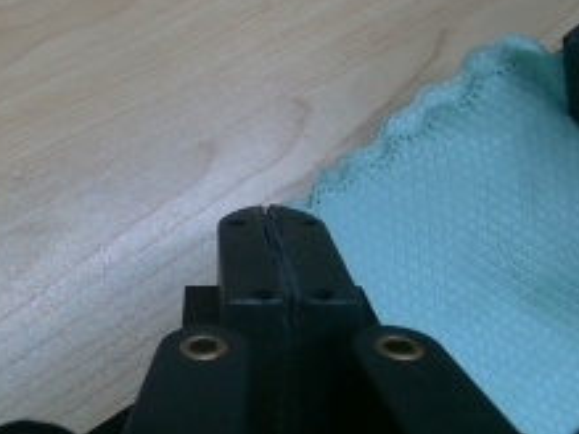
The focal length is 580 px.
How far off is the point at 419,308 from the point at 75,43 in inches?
4.53

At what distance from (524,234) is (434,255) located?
0.089 feet

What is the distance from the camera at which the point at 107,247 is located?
131 mm

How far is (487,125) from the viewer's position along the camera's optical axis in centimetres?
16.2

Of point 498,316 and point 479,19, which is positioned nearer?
point 498,316

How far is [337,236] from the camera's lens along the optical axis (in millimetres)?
133

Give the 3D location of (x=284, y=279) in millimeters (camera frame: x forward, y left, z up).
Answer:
(87, 1, -9)

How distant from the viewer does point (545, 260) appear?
0.499 feet

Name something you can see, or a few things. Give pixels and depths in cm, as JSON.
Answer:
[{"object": "teal cloth", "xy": [522, 263], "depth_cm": 15.1}]

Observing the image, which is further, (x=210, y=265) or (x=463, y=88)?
(x=463, y=88)

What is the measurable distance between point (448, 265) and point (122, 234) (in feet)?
0.26

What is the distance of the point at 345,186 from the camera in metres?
0.14

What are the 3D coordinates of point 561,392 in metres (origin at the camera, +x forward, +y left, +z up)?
(0.134, -0.059, -0.039)

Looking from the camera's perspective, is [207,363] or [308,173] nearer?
[207,363]

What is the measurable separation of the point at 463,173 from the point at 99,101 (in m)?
0.10

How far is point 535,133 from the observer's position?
0.16 metres

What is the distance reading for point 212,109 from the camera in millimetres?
159

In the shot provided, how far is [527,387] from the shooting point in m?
0.13
